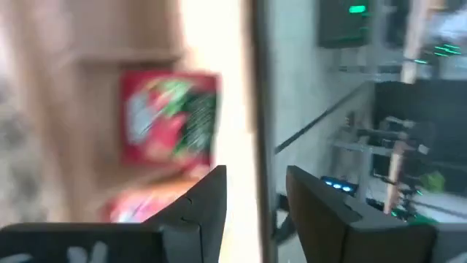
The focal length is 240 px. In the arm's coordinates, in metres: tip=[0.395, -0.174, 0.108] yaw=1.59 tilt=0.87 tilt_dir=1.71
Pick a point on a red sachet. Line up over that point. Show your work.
Red sachet: pixel (168, 120)
Where the gripper would land: (185, 148)
Gap right in the picture: about -0.005 m
Gap up in the picture: about 0.017 m
Picture right, in the arm's axes = (cos(yaw), sin(yaw)) = (cos(1.59), sin(1.59)) = (-0.019, 1.000)
Picture up, in the arm's axes = (-sin(yaw), cos(yaw)) = (-1.000, -0.019)
Move = gap right * picture right + gap up * picture up = -0.005 * (-0.019, 1.000) + 0.017 * (-1.000, -0.019) = (-0.017, -0.005) m
New position = tip + move = (0.395, -0.174) + (-0.017, -0.005) = (0.378, -0.179) m
Distance to move = sqrt((-0.017)^2 + (-0.005)^2) = 0.018 m
Already lined up (within 0.02 m)? 0.018 < 0.02, so yes
